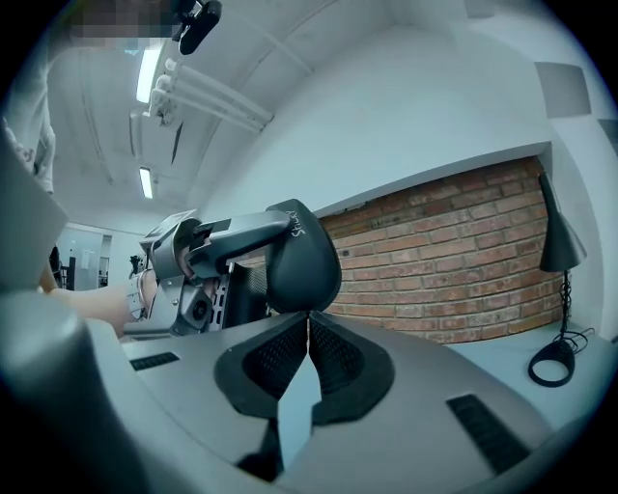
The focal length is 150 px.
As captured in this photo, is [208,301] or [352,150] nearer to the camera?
[208,301]

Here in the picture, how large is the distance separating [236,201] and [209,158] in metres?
1.386

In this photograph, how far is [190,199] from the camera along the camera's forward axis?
287.7cm

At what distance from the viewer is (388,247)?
1.990 ft

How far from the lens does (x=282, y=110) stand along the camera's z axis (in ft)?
4.381

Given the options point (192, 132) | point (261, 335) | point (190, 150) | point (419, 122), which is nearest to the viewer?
point (261, 335)

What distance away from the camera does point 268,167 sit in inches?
48.46

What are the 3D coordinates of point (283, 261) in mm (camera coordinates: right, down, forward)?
(-21, 17, 118)

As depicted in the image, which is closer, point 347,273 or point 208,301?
point 208,301

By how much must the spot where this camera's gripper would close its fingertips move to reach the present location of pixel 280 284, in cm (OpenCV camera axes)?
(-1.6, -1.8, 0.7)

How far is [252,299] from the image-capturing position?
151 millimetres

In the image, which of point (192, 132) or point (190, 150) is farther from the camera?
point (190, 150)

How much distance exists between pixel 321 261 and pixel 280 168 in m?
1.180

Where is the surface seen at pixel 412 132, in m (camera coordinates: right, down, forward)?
(0.445, -0.468, 0.464)

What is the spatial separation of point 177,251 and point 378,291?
2.286 feet

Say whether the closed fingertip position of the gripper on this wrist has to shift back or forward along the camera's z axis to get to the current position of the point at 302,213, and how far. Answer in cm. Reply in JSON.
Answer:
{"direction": "forward", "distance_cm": 3.6}

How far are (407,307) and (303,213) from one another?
0.631m

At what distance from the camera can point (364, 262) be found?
0.673 metres

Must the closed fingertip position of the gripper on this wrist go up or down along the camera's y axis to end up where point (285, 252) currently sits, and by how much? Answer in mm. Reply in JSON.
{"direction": "up", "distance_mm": 44}

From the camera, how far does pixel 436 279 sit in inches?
17.90

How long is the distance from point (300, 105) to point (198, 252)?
1635 millimetres

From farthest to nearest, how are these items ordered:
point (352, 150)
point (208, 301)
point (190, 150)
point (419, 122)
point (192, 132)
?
point (190, 150), point (192, 132), point (352, 150), point (419, 122), point (208, 301)

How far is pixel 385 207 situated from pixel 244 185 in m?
1.478

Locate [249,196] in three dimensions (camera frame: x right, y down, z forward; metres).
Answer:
(-0.600, -0.453, 1.381)

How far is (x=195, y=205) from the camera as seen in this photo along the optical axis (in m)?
3.014

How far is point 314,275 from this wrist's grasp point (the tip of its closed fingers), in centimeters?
2.9

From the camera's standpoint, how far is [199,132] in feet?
5.323
